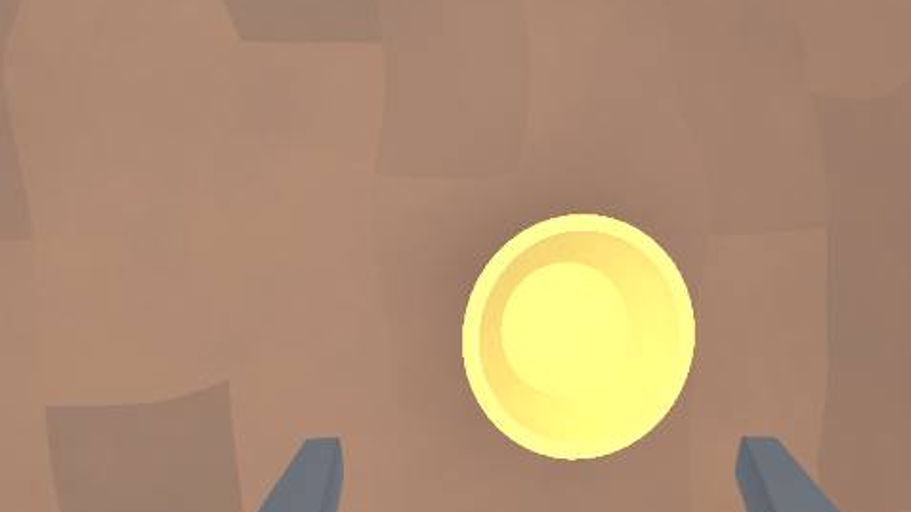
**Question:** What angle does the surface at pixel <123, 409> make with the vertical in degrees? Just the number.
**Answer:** 90

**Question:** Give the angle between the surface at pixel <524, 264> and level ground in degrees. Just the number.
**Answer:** 54

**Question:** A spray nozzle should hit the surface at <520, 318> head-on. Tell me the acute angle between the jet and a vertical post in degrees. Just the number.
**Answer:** 0

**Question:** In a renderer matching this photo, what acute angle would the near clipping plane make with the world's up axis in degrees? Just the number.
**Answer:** 79

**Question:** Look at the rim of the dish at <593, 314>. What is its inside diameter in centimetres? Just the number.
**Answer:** 5.6

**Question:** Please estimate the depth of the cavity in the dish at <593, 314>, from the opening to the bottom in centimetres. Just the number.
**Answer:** 1.4

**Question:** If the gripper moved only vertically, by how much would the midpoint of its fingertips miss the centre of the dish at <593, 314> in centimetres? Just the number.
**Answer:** 3.0

